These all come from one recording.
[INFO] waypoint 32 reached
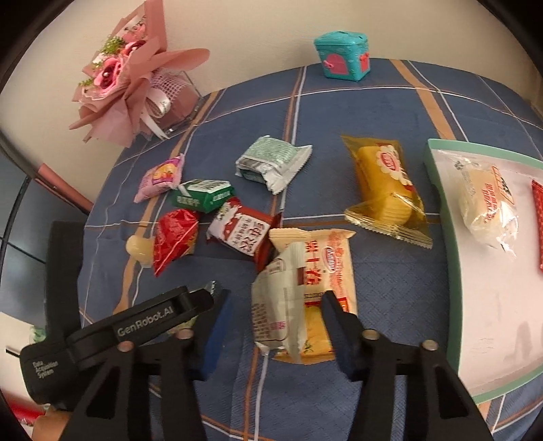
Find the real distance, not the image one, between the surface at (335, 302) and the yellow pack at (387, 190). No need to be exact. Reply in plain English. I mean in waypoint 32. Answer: About 88 millimetres, straight-line.
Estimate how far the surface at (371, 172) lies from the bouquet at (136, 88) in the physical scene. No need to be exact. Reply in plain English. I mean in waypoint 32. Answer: Just about 381 millimetres.
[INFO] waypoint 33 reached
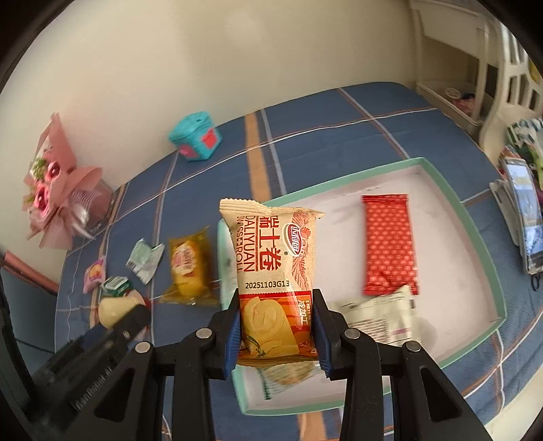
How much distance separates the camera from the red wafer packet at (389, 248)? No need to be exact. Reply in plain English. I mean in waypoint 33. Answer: Close to 199 millimetres.
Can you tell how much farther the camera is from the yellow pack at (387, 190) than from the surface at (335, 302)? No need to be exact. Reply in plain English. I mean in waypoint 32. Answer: Close to 29 millimetres.
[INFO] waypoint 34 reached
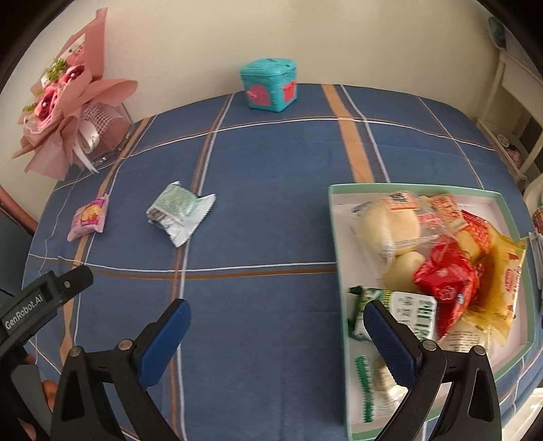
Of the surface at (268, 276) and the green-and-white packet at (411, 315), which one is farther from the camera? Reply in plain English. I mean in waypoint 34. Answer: Farther: the surface at (268, 276)
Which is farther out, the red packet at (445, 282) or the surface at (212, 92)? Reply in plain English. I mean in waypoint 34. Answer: The surface at (212, 92) is further away.
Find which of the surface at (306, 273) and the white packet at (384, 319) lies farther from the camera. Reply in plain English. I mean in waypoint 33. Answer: That would be the white packet at (384, 319).
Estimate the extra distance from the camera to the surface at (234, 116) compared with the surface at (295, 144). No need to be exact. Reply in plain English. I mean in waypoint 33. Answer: The surface at (234, 116) is 116 millimetres farther back.
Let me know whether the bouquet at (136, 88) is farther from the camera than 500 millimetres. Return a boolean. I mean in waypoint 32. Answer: False
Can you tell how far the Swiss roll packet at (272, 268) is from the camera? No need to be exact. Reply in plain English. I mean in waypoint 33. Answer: Approximately 100 millimetres.
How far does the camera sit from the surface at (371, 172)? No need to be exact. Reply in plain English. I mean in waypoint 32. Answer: About 141 millimetres from the camera.
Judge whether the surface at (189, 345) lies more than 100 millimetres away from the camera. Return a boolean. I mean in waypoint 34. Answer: True
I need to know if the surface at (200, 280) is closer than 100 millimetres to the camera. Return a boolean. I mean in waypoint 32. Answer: False
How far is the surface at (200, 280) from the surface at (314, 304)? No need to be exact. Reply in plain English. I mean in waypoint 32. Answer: They're about 131 millimetres apart.
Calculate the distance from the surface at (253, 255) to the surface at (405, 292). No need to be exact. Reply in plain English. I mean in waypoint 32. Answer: Roughly 128 millimetres in a straight line.
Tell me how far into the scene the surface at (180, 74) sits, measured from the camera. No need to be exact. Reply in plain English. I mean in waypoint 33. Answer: Its depth is about 322 millimetres.
